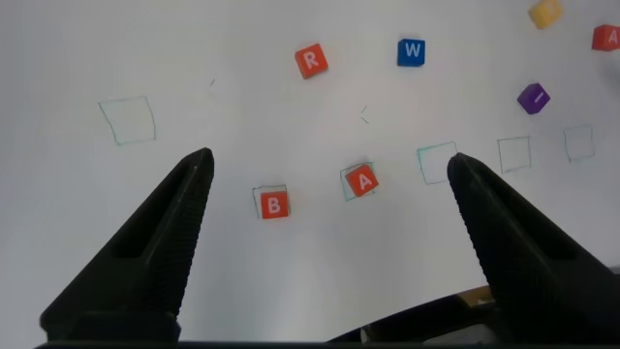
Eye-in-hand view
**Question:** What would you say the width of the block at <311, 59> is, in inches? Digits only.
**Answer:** 1.3

